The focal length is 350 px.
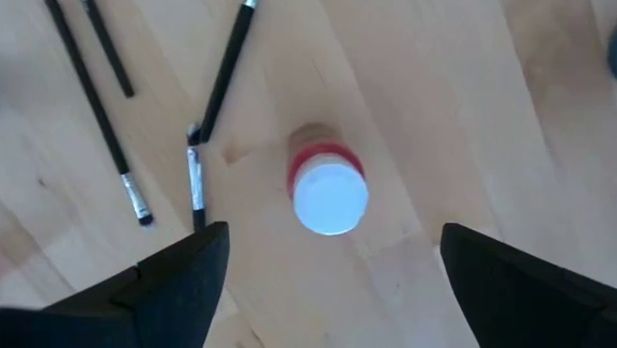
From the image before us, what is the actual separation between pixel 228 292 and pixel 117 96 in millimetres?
147

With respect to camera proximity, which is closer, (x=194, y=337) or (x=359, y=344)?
(x=194, y=337)

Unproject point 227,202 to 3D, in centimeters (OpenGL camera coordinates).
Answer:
(-5.3, -1.9, -22.6)

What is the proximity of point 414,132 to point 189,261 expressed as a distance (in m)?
0.175

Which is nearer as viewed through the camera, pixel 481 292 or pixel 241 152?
pixel 481 292

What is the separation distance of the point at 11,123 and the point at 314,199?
0.206 metres

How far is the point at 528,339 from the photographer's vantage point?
7.1 cm

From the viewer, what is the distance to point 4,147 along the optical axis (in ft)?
0.698

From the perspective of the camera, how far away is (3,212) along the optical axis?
0.733 feet

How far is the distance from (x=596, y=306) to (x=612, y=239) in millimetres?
247

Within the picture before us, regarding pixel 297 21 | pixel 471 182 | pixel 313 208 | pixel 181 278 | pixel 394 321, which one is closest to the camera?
pixel 181 278

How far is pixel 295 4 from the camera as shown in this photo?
19.8 cm

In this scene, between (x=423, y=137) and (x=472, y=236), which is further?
(x=423, y=137)

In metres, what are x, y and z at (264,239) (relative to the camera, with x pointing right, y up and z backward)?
(-0.030, -0.044, -0.234)

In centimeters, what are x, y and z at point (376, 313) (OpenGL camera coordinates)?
(5.0, -10.1, -25.2)

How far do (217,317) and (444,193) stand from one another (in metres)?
0.181

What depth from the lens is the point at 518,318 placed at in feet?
0.242

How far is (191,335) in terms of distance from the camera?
0.081 m

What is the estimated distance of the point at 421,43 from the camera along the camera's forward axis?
8.09 inches

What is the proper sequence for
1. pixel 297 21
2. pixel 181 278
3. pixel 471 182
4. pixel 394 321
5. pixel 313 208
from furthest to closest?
1. pixel 394 321
2. pixel 471 182
3. pixel 297 21
4. pixel 313 208
5. pixel 181 278

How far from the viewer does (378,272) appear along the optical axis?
0.243m

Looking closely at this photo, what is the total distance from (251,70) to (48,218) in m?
0.166

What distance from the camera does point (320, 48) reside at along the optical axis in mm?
204
